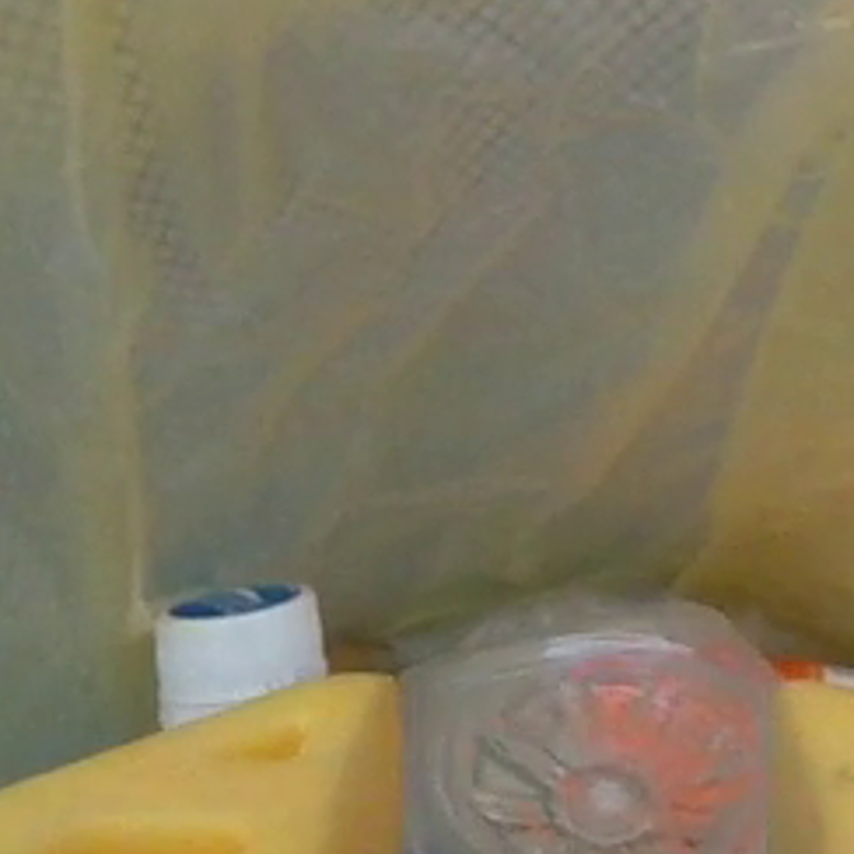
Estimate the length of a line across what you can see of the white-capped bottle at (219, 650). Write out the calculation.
Actual size ≈ 2.9 cm
Endpoints: (159, 671), (318, 618)
Apparent size = √((318 − 159)² + (671 − 618)²) = 168 px
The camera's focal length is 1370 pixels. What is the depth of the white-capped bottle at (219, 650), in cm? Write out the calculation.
Distance from the camera = focal length × actual size / apparent size = 1370 × 2.9 / 168 = 23.6 cm
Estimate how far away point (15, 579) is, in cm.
20.0
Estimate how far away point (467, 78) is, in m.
0.165
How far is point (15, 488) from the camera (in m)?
0.186
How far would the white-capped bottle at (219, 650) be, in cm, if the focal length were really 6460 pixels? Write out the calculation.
Distance from the camera = focal length × actual size / apparent size = 6460 × 2.9 / 168 = 111.5 cm
